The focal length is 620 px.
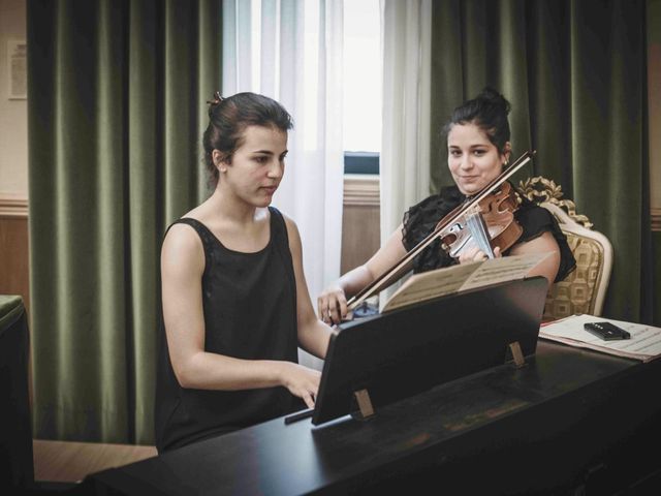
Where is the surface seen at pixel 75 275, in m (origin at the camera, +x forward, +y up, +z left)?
(2.39, -0.11, 0.98)

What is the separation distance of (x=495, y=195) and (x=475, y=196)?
67 mm

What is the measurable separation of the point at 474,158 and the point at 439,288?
1067 millimetres

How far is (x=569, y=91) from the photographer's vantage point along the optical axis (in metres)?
2.38

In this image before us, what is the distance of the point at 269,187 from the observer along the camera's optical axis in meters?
1.53

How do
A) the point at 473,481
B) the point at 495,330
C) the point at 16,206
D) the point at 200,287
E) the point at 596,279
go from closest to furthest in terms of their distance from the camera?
the point at 473,481, the point at 495,330, the point at 200,287, the point at 596,279, the point at 16,206

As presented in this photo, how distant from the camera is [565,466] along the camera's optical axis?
3.71 feet

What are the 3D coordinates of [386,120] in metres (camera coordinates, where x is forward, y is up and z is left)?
(2.37, 0.49, -0.21)

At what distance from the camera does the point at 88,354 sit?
2.44 m

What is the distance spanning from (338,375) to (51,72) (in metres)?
1.97

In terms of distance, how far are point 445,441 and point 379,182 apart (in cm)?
170

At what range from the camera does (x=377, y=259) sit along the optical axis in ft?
7.03

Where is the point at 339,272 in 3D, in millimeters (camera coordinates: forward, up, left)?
(2445, -95, -35)

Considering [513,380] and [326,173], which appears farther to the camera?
[326,173]

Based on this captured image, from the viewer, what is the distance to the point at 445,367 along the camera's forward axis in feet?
3.48

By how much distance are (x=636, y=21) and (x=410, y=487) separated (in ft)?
6.93

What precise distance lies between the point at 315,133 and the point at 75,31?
958 millimetres

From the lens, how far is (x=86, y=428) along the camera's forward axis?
2463 millimetres

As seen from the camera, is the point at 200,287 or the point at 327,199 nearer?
the point at 200,287

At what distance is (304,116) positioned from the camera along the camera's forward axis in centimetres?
237

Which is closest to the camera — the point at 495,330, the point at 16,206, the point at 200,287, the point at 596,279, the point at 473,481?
the point at 473,481

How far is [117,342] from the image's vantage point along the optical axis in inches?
94.7

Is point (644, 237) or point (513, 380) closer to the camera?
point (513, 380)
